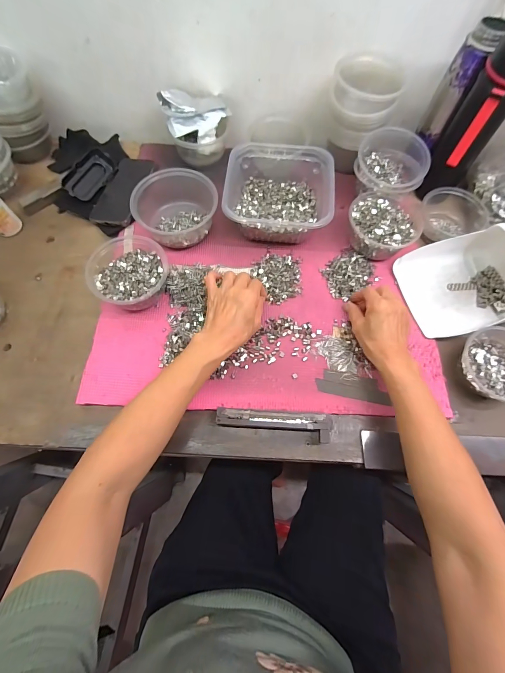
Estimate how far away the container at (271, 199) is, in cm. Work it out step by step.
Edge pixels: (222, 192), (334, 192)
Real span ≈ 19.4 cm
Span in pixels = 334 - 222 = 112 px
Focal length ≈ 310 px
Distance from the camera = focal length × real span / span in pixels = 310 × 19.4 / 112 = 53.7 cm
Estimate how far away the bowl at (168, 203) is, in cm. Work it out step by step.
Edge pixels: (129, 206), (217, 206)
Real span ≈ 14.7 cm
Span in pixels = 217 - 129 = 88 px
Distance from the camera = focal length × real span / span in pixels = 310 × 14.7 / 88 = 51.8 cm
